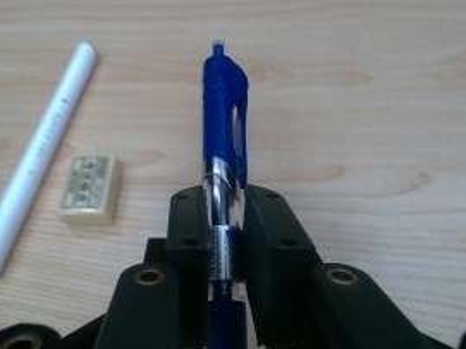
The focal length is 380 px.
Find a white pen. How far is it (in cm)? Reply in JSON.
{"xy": [36, 155], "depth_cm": 18.5}
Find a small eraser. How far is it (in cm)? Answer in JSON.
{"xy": [90, 191], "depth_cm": 16.5}
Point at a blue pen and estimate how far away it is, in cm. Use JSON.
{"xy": [224, 159], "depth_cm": 11.6}
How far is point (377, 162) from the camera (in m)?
0.163
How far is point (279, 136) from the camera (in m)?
0.179
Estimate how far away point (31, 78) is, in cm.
23.4
